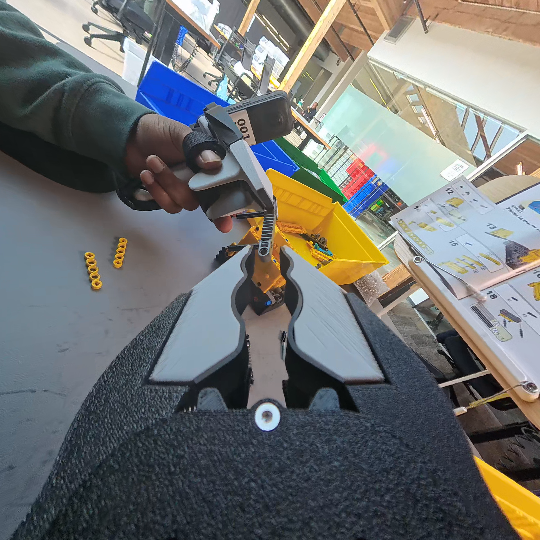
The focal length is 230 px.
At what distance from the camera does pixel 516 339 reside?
0.927 ft

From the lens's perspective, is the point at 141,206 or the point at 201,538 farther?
the point at 141,206

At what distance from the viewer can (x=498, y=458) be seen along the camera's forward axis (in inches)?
62.14

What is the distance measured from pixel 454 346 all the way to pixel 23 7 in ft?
15.106

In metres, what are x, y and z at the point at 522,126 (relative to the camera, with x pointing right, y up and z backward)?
(3.252, 1.852, -2.922)

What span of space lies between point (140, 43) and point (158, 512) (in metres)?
3.820

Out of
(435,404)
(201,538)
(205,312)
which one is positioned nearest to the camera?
(201,538)

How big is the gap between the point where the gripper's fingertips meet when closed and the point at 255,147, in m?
0.558

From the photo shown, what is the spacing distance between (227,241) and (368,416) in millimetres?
334

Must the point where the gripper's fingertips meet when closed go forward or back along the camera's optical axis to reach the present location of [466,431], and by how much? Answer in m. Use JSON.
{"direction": "forward", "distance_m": 1.702}

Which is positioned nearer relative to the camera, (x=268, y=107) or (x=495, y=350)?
(x=268, y=107)

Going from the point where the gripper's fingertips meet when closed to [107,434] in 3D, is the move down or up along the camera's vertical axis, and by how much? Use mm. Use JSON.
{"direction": "down", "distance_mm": 52}

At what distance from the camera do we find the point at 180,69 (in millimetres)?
3116

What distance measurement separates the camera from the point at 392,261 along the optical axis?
4.238 m

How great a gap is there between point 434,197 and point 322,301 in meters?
0.427

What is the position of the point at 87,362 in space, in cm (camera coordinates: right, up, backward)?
(-13.2, -6.7, -16.4)

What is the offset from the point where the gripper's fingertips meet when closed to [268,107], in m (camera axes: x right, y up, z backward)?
(-0.001, 0.167, -0.101)

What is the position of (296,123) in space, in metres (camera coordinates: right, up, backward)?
(0.372, 2.068, -3.207)

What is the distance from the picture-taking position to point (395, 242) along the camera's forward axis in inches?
16.06

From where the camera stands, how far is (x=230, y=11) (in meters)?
4.912

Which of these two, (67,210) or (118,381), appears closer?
(118,381)

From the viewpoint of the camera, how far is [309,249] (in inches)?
21.29

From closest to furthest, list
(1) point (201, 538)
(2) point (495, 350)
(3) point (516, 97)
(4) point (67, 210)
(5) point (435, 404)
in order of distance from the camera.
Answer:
(1) point (201, 538)
(5) point (435, 404)
(4) point (67, 210)
(2) point (495, 350)
(3) point (516, 97)

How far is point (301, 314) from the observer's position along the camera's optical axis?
8.4 cm

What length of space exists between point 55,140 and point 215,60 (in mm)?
5915

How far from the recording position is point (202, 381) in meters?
0.063

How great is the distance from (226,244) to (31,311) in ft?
0.759
